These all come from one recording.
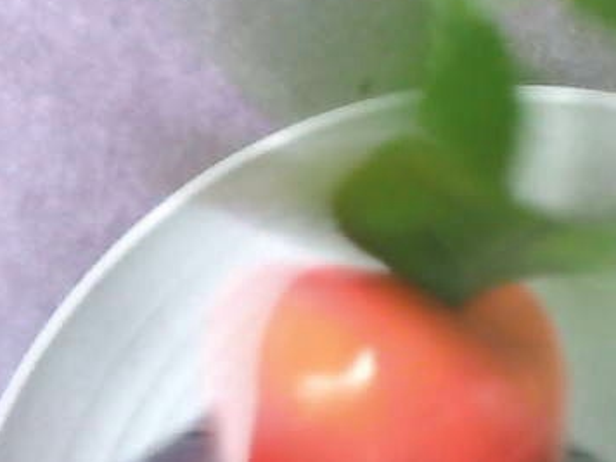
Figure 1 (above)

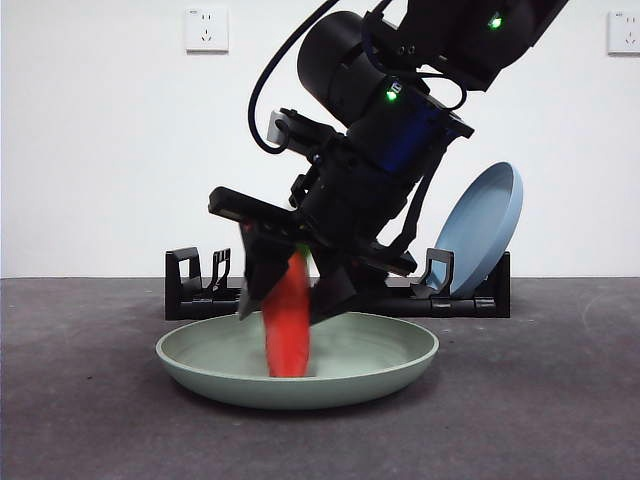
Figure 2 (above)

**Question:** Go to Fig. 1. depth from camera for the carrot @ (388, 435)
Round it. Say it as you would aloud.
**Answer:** Ten centimetres.

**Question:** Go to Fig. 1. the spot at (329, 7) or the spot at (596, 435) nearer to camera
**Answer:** The spot at (596, 435).

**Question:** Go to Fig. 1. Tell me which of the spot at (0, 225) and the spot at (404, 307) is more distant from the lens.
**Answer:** The spot at (0, 225).

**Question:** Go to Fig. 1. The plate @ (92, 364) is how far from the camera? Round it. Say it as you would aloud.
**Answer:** Nineteen centimetres.

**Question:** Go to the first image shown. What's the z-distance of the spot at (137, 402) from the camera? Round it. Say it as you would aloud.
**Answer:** Eighteen centimetres.

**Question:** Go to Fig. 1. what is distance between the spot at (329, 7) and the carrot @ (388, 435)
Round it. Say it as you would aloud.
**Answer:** Thirteen centimetres.

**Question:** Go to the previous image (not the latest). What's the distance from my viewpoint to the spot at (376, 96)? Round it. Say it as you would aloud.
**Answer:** Nineteen centimetres.

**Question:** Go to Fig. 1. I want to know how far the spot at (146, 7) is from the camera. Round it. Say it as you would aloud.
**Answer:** Twenty-two centimetres.

